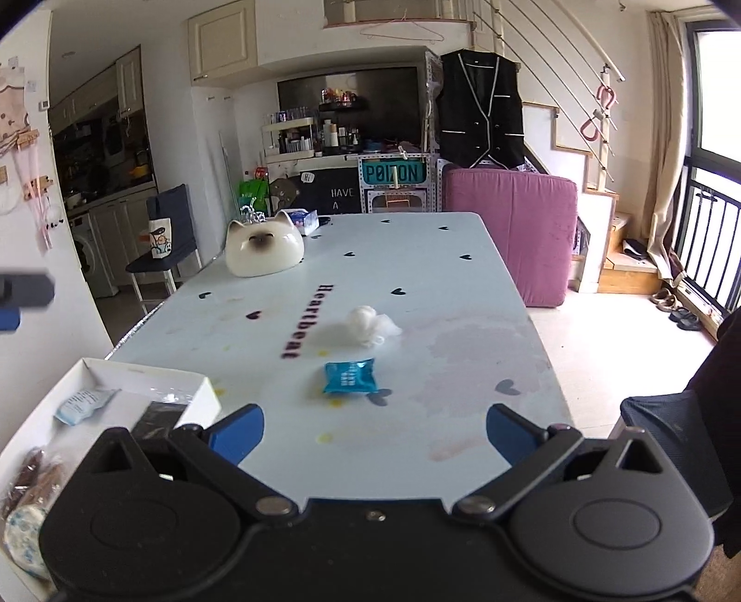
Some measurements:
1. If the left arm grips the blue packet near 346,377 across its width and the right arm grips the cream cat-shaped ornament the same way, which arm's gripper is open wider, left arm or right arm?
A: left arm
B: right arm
B
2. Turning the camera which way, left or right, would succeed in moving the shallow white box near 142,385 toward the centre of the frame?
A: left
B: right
A
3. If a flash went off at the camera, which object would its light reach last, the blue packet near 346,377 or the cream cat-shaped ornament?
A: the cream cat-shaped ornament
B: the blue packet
A
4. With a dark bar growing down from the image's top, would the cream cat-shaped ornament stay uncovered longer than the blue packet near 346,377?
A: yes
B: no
B
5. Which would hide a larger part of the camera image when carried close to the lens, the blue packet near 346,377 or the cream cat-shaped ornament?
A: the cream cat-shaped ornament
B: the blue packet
A
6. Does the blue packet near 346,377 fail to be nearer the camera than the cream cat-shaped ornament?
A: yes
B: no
B
